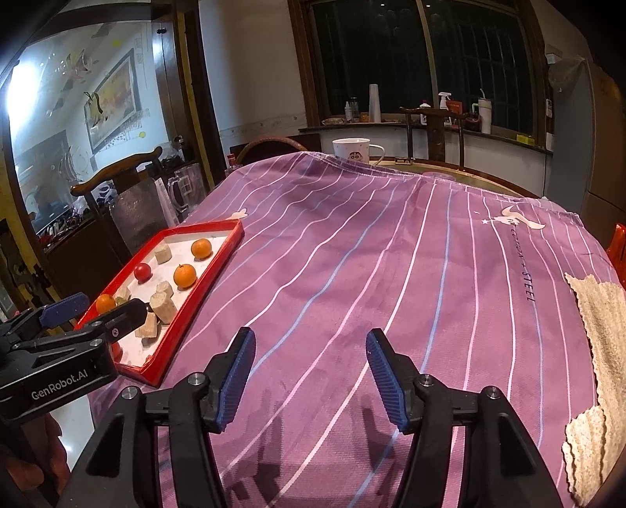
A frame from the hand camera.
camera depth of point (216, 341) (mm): 226
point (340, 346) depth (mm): 204
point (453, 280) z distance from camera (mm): 248
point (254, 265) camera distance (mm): 324
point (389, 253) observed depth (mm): 304
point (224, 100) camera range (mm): 1552
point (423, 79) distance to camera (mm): 1106
